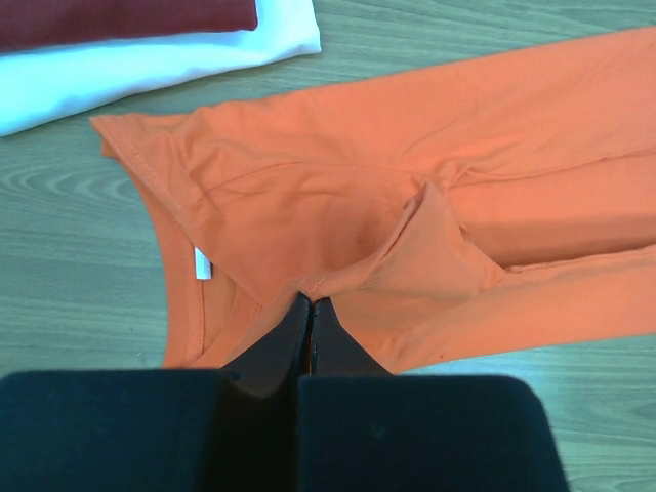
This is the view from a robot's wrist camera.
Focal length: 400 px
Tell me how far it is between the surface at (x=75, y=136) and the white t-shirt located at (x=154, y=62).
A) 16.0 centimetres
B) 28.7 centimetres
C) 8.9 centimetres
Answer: C) 8.9 centimetres
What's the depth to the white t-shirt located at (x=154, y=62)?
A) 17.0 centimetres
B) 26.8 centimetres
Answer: B) 26.8 centimetres
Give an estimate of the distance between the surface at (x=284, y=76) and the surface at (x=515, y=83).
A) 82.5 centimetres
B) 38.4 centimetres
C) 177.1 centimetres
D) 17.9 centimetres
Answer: D) 17.9 centimetres
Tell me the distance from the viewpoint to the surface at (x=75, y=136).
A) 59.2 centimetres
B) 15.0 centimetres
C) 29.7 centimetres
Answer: C) 29.7 centimetres
